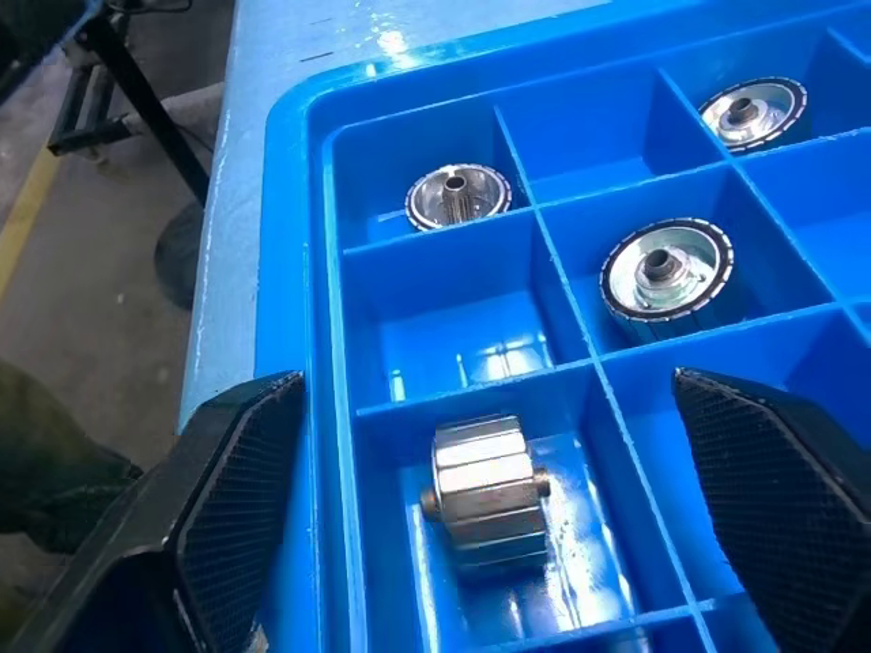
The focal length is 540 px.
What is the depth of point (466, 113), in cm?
16.8
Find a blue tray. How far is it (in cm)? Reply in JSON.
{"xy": [415, 332], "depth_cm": 16.4}
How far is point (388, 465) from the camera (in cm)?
13.0
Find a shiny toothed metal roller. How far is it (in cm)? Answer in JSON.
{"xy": [485, 495], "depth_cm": 10.6}
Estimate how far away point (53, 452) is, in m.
0.590
